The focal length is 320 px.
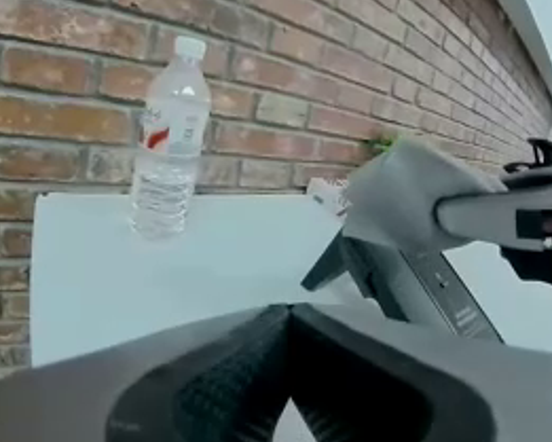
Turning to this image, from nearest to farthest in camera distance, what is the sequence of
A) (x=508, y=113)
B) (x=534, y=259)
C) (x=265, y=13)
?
(x=534, y=259) → (x=265, y=13) → (x=508, y=113)

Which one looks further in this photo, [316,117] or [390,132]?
[390,132]

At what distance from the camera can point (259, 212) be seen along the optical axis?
51.9 cm

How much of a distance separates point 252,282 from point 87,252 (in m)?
0.175

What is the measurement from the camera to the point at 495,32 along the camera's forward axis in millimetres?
884

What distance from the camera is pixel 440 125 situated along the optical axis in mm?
894

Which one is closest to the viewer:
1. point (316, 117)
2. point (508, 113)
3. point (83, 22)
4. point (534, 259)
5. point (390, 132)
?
point (534, 259)

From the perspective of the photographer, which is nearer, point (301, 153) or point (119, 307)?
point (119, 307)

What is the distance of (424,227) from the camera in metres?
0.237

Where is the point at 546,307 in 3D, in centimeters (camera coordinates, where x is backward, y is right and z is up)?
(-42.0, 41.9, -15.6)

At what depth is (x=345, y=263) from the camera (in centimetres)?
30.5

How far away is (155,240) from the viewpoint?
0.367 meters

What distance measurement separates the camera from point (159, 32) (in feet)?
1.174

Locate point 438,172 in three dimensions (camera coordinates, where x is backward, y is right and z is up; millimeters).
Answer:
(-213, 117, 32)

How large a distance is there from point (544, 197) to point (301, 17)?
1.515 ft

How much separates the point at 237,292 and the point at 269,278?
0.166 ft

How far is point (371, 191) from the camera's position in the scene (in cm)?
24.9

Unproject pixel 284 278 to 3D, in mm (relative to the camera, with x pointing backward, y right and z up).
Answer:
(-375, 10, -66)

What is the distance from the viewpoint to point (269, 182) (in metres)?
0.592

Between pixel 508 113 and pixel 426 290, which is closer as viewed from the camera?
pixel 426 290

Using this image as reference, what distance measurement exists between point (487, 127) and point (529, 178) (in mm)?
1231

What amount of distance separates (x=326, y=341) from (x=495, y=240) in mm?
161
